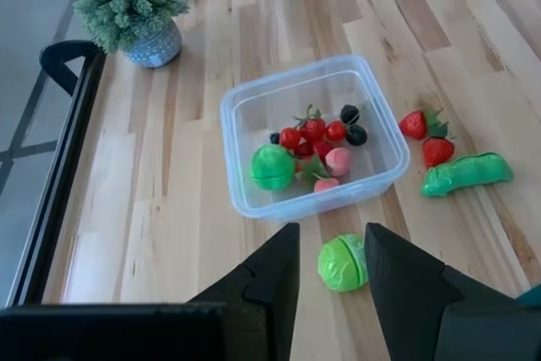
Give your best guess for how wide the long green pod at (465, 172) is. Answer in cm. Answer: 3.2 cm
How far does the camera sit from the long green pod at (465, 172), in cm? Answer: The depth is 32.4 cm.
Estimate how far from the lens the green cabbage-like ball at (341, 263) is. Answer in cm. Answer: The green cabbage-like ball at (341, 263) sits about 28.9 cm away.
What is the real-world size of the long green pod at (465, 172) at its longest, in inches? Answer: Around 3.4 in long.
